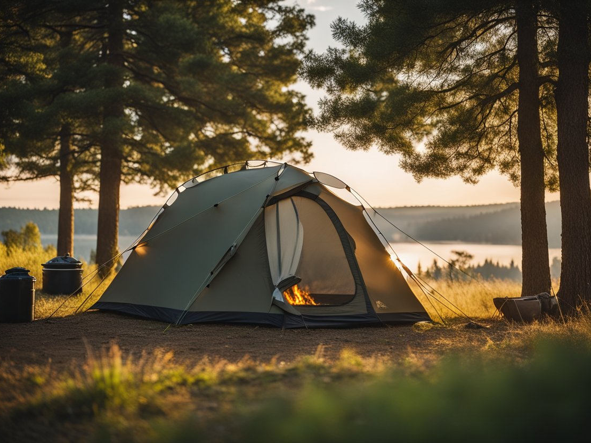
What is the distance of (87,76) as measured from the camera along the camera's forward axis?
1309 centimetres

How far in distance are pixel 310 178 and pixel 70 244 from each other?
35.6ft

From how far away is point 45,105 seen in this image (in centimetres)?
1388

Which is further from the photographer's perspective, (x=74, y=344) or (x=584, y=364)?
(x=74, y=344)

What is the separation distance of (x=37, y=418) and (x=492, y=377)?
2757 mm

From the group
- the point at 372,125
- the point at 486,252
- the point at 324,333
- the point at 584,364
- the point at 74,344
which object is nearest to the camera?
the point at 584,364

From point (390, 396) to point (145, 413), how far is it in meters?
1.41

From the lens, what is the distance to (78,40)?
16437 mm

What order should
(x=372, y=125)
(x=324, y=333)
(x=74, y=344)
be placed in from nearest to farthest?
1. (x=74, y=344)
2. (x=324, y=333)
3. (x=372, y=125)

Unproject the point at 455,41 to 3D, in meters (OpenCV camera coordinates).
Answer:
(2.67, -2.99, 9.04)

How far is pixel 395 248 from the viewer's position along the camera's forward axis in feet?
29.9

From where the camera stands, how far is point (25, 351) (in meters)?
5.69

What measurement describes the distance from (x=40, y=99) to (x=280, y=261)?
9.21 m

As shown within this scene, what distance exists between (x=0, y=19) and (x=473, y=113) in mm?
10948

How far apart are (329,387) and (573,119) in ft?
21.9

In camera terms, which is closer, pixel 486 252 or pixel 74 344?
pixel 74 344

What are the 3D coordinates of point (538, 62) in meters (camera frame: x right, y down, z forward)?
(4.09, -2.68, 9.13)

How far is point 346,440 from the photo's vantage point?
2728 millimetres

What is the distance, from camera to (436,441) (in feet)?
9.03

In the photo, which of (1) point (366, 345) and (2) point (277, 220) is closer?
(1) point (366, 345)

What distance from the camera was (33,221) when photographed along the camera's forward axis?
24988 millimetres

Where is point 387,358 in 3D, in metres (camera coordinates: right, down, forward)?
(0.91, 1.36, 5.39)

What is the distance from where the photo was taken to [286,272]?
7873 millimetres
